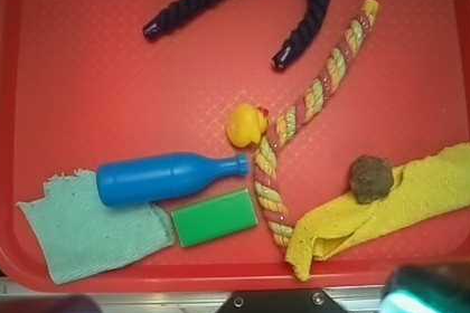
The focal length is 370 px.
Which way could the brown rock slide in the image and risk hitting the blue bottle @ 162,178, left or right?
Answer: left
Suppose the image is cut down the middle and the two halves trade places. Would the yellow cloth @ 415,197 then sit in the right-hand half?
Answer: no
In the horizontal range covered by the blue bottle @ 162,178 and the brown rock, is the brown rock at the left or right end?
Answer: right
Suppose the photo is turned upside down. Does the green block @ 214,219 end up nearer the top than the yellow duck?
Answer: yes
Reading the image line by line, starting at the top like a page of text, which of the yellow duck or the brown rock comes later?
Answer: the brown rock
